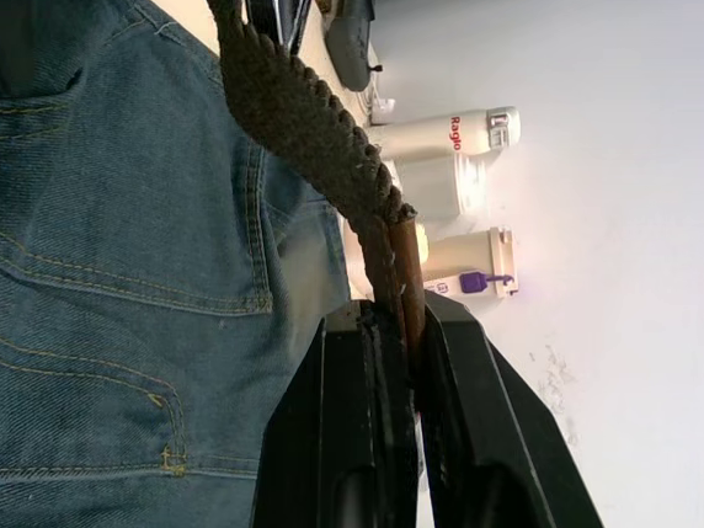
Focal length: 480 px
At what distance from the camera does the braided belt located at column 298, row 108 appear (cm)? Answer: I'd estimate 9.3 cm.
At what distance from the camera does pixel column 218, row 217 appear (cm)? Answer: I'd estimate 29.7 cm.
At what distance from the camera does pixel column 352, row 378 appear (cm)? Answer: I'd estimate 6.8 cm.
